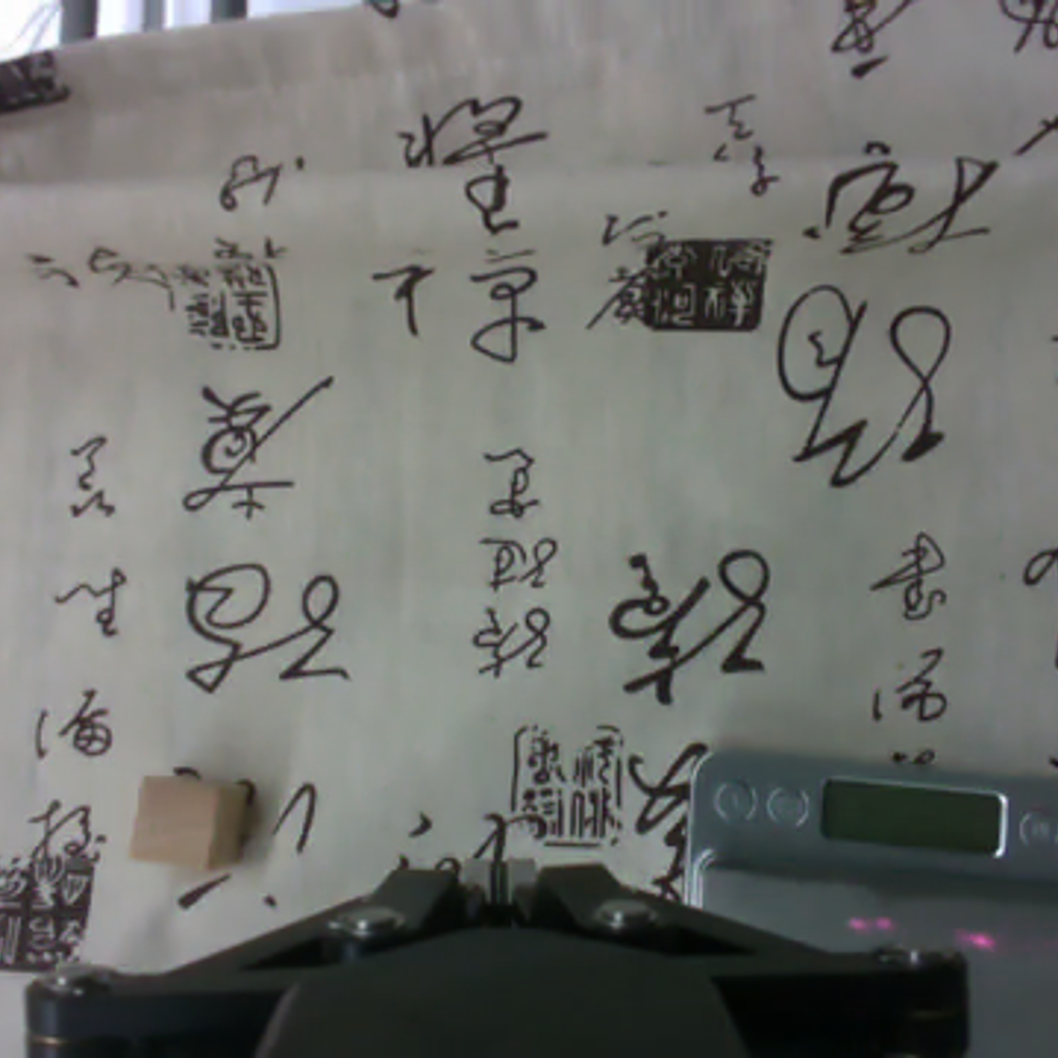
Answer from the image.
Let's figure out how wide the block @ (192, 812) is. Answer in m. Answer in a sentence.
In reality, the block @ (192, 812) is 0.025 m wide.

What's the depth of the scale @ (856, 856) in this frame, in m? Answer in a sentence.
Along the camera's viewing axis, the scale @ (856, 856) is 0.314 m out.

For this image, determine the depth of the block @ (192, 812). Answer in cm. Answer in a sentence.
The z-distance from the camera to the block @ (192, 812) is 31.3 cm.

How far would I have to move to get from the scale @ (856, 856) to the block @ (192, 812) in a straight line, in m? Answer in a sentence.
The distance separating the scale @ (856, 856) and the block @ (192, 812) is roughly 0.157 m.

